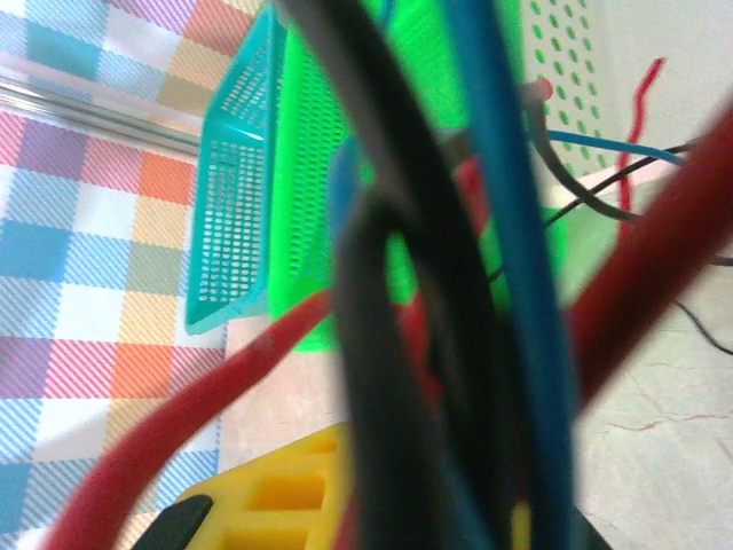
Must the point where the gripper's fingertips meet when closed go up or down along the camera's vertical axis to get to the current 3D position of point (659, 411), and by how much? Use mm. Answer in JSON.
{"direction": "down", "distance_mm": 33}

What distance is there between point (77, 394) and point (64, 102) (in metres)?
0.473

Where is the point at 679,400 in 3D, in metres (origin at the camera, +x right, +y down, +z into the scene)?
(0.155, 0.060, 0.217)

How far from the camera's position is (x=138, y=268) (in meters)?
0.769

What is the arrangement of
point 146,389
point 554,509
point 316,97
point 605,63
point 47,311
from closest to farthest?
1. point 554,509
2. point 605,63
3. point 316,97
4. point 47,311
5. point 146,389

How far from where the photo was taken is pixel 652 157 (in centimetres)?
23.4

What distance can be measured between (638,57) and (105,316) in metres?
0.765

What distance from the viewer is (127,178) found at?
0.792 metres

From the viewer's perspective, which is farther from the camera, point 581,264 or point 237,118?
point 237,118

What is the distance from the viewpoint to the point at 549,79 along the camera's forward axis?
0.746 ft

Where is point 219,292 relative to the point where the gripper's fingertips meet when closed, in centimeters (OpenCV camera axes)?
(-19.8, -1.3, 52.9)

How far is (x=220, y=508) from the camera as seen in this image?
2.42 inches

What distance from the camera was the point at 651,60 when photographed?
247 mm

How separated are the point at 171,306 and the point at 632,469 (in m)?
0.733

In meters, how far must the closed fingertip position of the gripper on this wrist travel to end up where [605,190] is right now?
0.230

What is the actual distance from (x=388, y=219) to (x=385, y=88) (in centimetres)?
1.7

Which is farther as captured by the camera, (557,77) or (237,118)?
(237,118)

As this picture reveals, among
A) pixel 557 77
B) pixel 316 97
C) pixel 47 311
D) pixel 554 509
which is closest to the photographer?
pixel 554 509

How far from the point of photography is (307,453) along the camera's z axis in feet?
0.252

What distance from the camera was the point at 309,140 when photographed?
1.419 ft

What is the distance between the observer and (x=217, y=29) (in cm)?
60.1

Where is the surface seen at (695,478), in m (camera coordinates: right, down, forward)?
(0.155, 0.094, 0.207)

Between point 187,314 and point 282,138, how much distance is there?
0.297 m

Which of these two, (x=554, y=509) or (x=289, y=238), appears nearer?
(x=554, y=509)

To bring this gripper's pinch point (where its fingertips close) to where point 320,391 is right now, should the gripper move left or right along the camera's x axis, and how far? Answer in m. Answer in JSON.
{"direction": "left", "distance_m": 0.046}

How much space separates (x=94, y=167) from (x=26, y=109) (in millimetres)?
123

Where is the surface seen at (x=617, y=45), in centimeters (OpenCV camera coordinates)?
(15.1, -13.6, 26.3)
